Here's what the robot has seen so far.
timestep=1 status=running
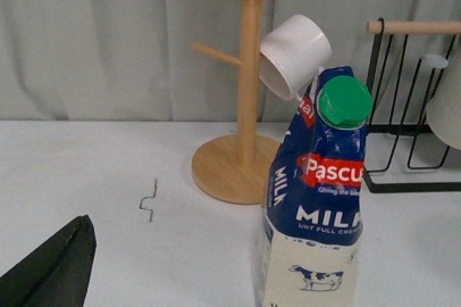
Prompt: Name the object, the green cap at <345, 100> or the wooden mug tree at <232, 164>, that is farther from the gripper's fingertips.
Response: The wooden mug tree.

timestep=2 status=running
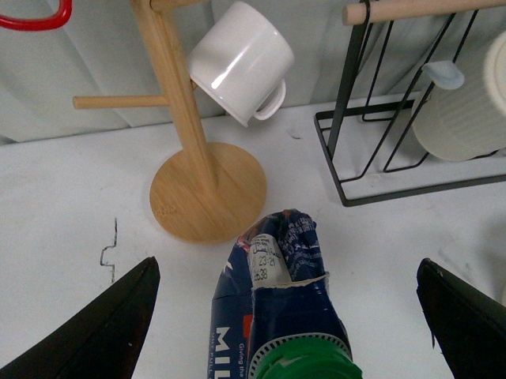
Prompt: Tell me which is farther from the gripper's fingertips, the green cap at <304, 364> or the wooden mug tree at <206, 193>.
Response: The wooden mug tree.

